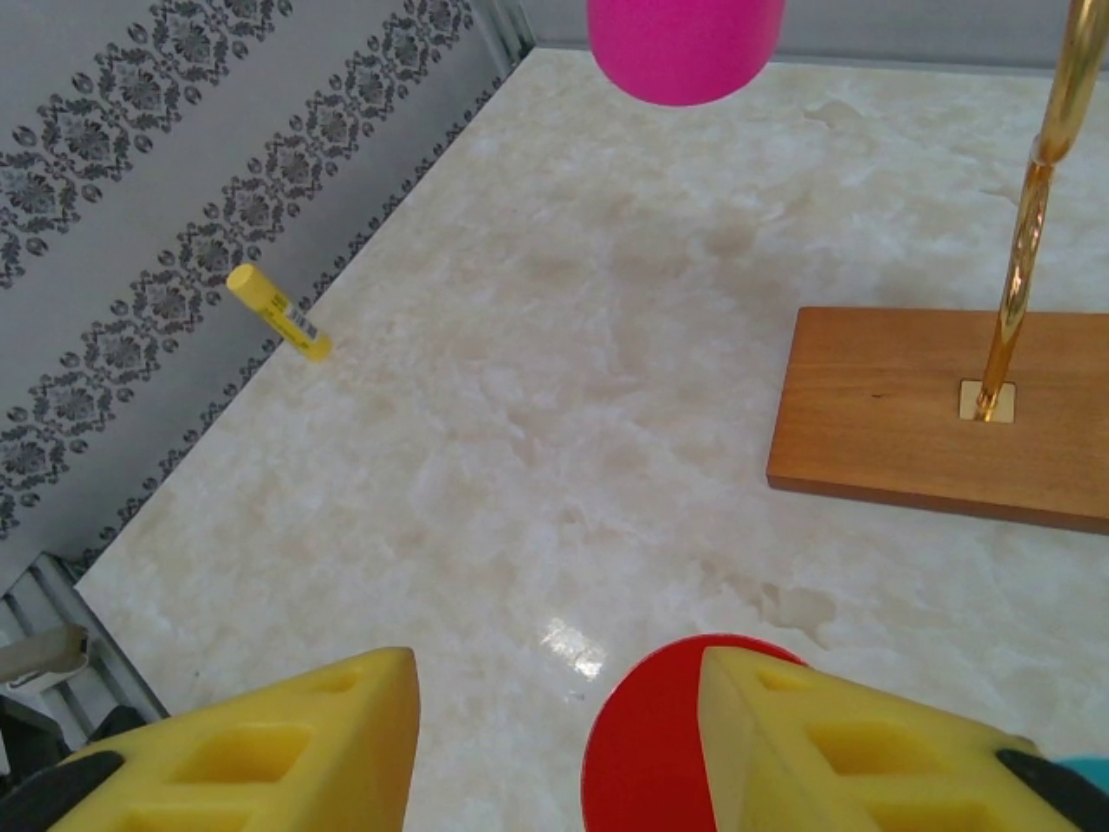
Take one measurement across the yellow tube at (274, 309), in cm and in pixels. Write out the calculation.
Actual size ~ 10.7 cm
Endpoints: (234, 270), (324, 358)
Size in pixels = sqrt((324 - 234)**2 + (358 - 270)**2) = 126 px
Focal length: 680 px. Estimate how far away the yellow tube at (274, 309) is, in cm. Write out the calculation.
Distance = focal length * actual size / size in pixels = 680 * 10.7 / 126 = 57.7 cm
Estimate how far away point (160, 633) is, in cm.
51.7
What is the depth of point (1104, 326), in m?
0.356
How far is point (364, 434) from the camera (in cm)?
54.5
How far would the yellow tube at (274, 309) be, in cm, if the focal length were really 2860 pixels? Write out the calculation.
Distance = focal length * actual size / size in pixels = 2860 * 10.7 / 126 = 242.9 cm
